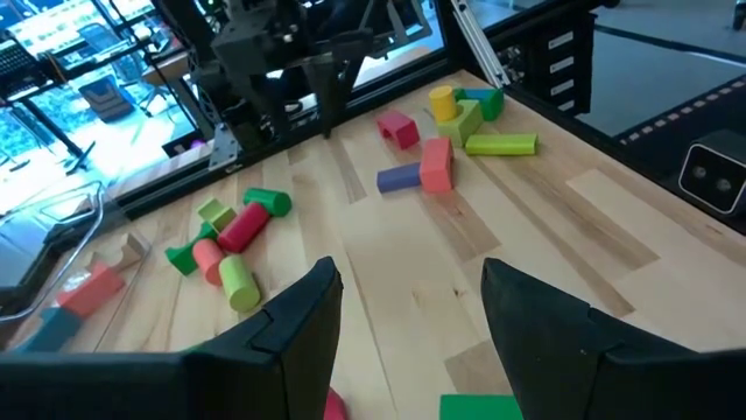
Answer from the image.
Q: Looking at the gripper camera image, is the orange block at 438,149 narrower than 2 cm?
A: no
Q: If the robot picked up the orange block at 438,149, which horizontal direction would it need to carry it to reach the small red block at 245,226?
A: left
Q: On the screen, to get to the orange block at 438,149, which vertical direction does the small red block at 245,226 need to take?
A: up
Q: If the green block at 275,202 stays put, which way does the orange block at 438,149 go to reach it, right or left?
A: left
